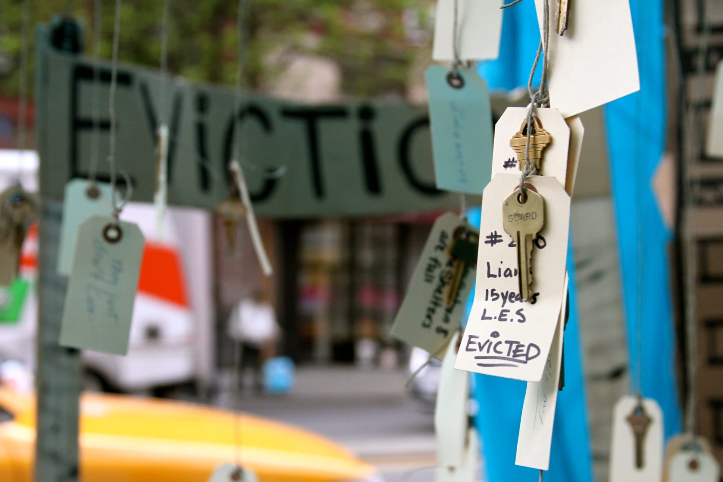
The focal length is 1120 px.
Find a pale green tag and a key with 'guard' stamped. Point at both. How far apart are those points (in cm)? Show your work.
Pale green tag: pixel (433, 291), depth ≈ 76.0 cm
Key with 'guard' stamped: pixel (523, 230), depth ≈ 58.2 cm
Difference across the image ≈ 5.3 cm
Depth difference = 76.0 − 58.2 = 17.8 cm
Distance = √(difference across the image² + depth difference²) = √(5.3² + 17.8²) = 18.6 cm
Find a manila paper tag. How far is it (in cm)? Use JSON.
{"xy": [498, 292], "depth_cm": 58.9}
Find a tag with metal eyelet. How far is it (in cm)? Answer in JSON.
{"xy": [102, 285], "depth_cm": 76.9}
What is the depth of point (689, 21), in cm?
104.4
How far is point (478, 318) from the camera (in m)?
0.590
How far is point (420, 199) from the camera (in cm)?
113.5
